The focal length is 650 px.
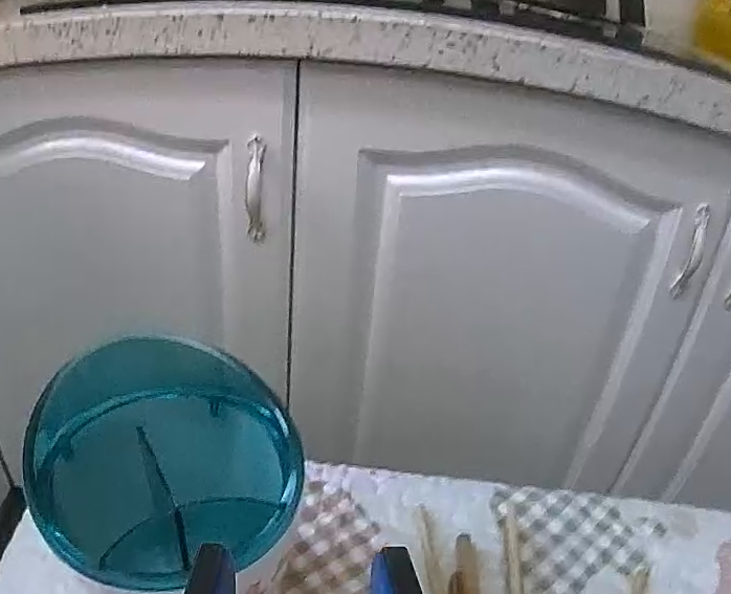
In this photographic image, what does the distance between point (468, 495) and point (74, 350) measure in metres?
0.553

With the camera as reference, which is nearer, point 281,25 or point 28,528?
point 28,528

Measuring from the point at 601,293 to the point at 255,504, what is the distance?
51.3 cm

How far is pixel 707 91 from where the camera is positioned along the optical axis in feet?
1.706

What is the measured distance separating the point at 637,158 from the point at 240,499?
0.504 meters

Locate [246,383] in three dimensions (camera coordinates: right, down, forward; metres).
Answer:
(-0.056, 0.040, 0.297)

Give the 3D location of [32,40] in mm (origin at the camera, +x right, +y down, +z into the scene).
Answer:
(-302, -259, 524)

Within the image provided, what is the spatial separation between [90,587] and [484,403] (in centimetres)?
59.4

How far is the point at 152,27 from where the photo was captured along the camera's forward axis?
0.523 metres

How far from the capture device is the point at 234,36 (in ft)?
1.728

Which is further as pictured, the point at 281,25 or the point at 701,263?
the point at 701,263

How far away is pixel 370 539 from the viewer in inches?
14.87

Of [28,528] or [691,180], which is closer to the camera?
[28,528]

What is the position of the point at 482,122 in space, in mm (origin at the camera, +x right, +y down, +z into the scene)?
(109, -164, 581)

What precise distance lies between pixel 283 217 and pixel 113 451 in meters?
0.390

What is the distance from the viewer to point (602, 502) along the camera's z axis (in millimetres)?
420

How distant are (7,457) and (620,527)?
0.883m

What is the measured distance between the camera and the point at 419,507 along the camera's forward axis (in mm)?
398

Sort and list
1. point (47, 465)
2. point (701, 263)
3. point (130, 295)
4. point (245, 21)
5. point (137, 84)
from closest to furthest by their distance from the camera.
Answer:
1. point (47, 465)
2. point (245, 21)
3. point (137, 84)
4. point (701, 263)
5. point (130, 295)

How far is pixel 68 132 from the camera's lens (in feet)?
1.968

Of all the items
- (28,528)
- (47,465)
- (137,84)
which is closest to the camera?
(47,465)

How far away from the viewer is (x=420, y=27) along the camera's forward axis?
51.8 cm

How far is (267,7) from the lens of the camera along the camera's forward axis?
53.6 cm
